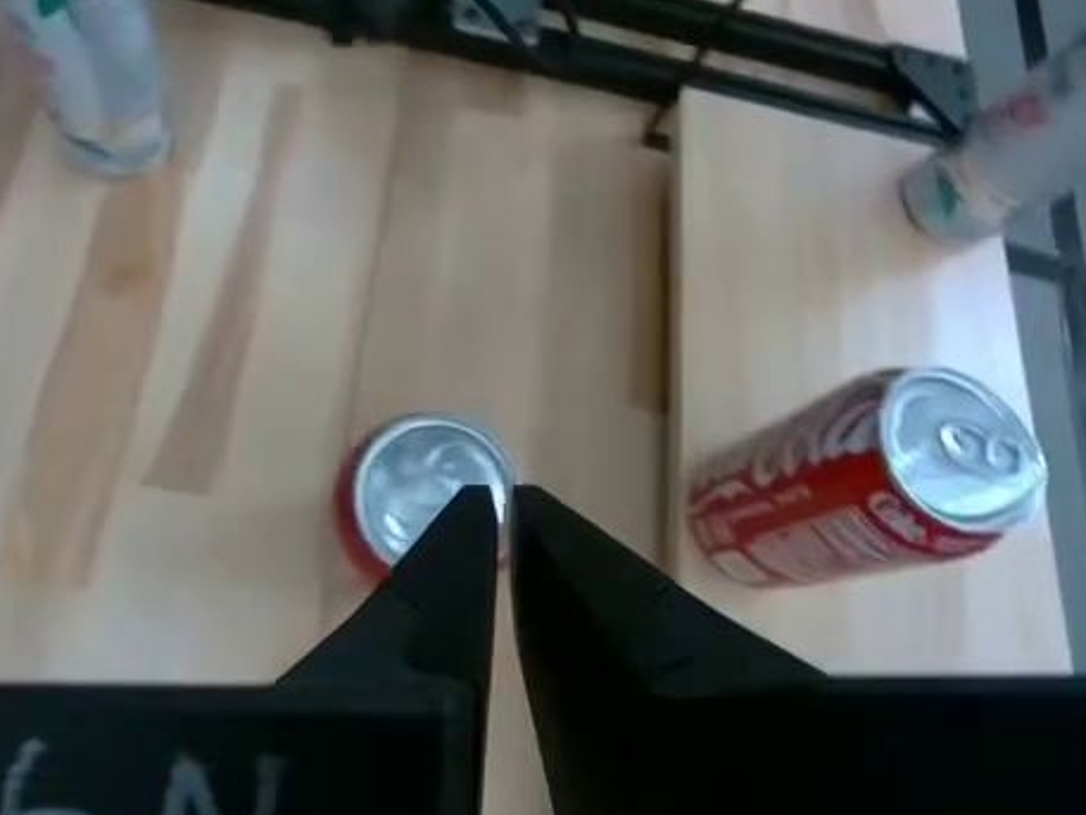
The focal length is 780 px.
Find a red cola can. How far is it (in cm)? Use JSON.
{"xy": [887, 481], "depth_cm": 23.1}
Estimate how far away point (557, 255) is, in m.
0.430
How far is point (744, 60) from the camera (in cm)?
49.4
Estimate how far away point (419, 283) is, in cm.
40.8
